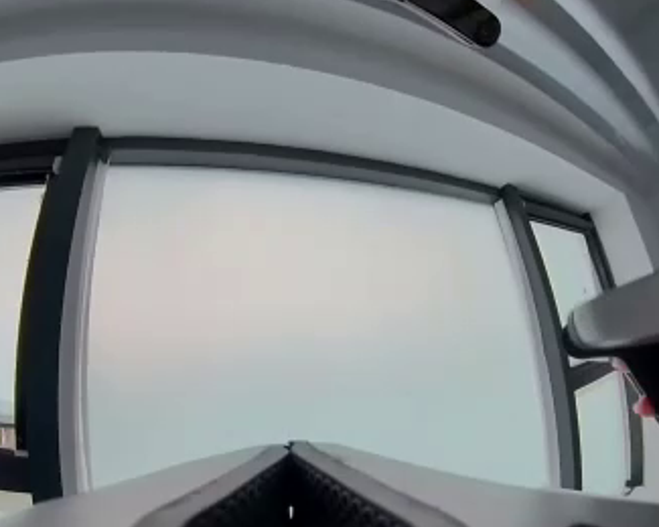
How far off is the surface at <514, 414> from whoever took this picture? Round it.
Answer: 0.98 m.
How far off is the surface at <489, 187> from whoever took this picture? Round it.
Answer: 1.32 m.
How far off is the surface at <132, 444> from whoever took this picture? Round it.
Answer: 0.53 m.
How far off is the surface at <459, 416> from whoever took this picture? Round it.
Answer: 0.88 m.
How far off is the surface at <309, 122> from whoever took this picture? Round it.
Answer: 0.88 m.
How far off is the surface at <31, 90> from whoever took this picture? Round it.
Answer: 0.51 m.
